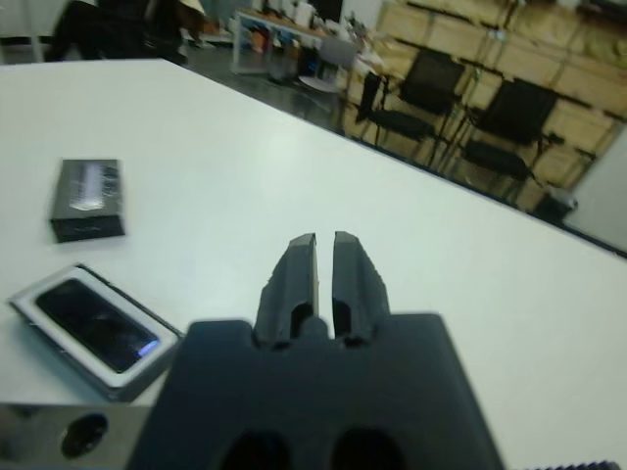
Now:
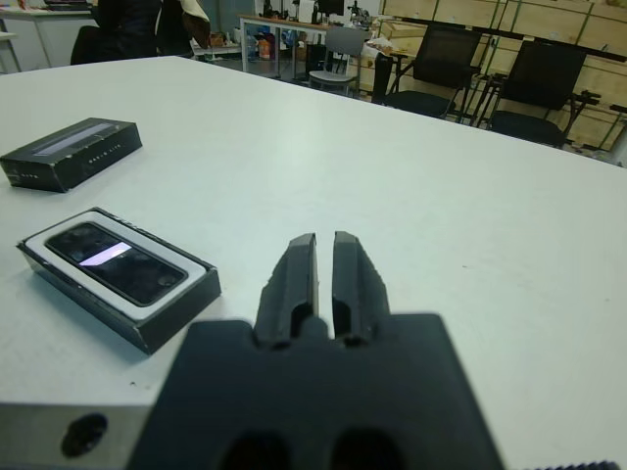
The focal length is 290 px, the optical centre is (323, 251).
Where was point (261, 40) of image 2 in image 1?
[255, 33]
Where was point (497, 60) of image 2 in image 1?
[477, 93]
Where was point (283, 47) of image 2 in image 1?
[277, 43]
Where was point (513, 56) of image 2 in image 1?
[493, 91]
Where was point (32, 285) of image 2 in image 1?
[18, 334]
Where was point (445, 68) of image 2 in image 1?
[429, 93]
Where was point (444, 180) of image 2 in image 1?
[398, 239]
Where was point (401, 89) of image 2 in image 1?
[386, 107]
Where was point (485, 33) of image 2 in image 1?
[469, 66]
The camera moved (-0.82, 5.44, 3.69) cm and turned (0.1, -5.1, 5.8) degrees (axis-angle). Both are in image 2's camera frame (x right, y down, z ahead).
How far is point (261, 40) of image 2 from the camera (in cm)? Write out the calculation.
Match in image 1: (255, 33)
Lens distortion: small
Without the rotation = (255, 33) rotated by (-0.1, 5.1, -5.8) degrees = (261, 45)
Shift in y = 45 - 40 = 5 px, too small to triangulate
Estimated depth: about 449.9 cm
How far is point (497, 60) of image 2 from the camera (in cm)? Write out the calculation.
Match in image 1: (477, 93)
Lens distortion: small
Without the rotation = (477, 93) rotated by (-0.1, 5.1, -5.8) degrees = (494, 69)
Shift in y = 69 - 60 = 9 px, too small to triangulate
Estimated depth: about 218.9 cm
